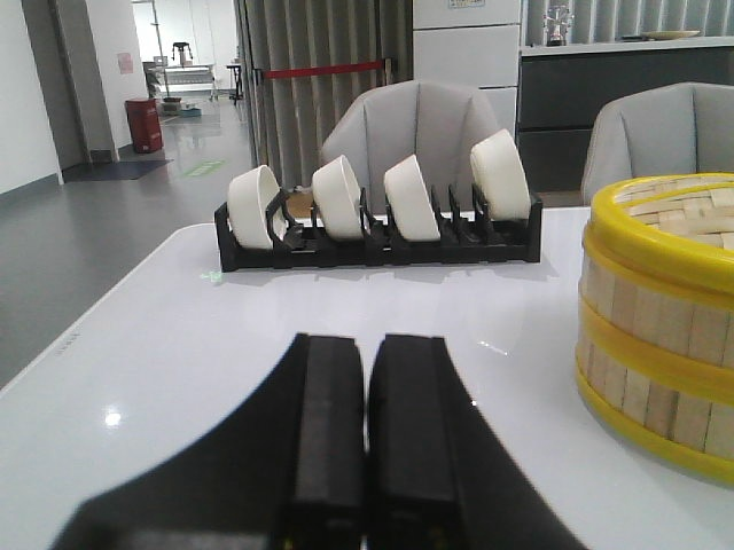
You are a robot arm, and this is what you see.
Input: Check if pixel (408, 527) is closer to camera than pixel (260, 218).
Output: yes
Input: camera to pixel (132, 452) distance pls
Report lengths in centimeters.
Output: 40.1 centimetres
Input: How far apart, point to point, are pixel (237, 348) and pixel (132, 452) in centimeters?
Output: 14.7 centimetres
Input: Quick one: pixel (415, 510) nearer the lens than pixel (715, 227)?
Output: yes
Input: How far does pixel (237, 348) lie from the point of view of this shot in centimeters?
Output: 53.2 centimetres
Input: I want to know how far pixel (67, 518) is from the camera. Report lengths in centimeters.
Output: 34.4 centimetres
